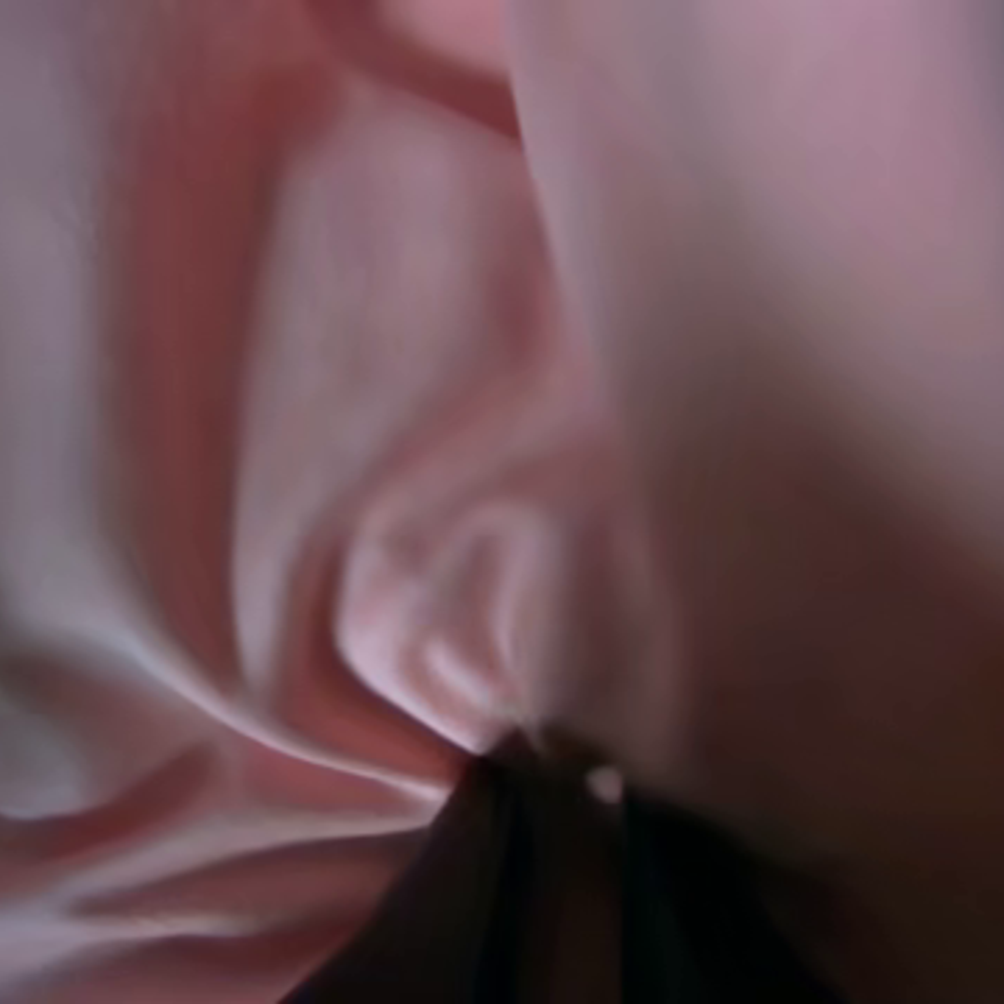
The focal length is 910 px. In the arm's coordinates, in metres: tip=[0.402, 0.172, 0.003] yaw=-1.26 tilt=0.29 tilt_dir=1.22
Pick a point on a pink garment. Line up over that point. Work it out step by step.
Pink garment: at (308, 422)
Going straight down, the gripper lands at: (567, 830)
Offset right in the image ~ -0.026 m
Offset up in the image ~ 0.042 m
Image right, in the arm's axes = (cos(yaw), sin(yaw)) = (cos(-1.26), sin(-1.26)) = (0.306, -0.952)
Image up, in the arm's axes = (-sin(yaw), cos(yaw)) = (0.952, 0.306)
Move = offset right * image right + offset up * image up = -0.026 * (0.306, -0.952) + 0.042 * (0.952, 0.306) = (0.032, 0.038) m
Target = tip + move = (0.402, 0.172) + (0.032, 0.038) = (0.434, 0.210) m
Length of the move = sqrt(0.032**2 + 0.038**2) = 0.050 m
Lined up to begin with (within 0.02 m)? 0.050 >= 0.02, so no
